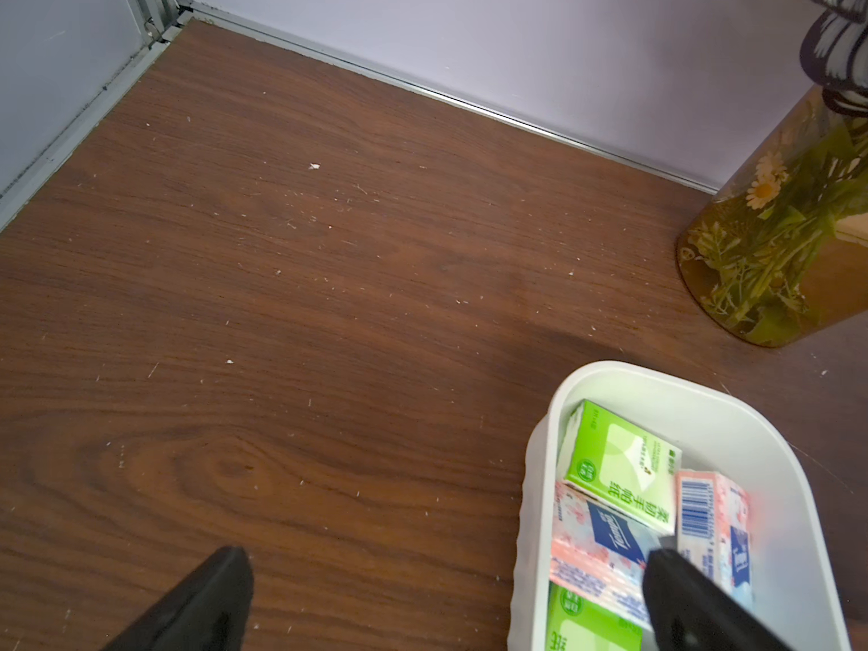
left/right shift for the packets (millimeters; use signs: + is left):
-103
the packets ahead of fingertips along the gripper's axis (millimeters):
122
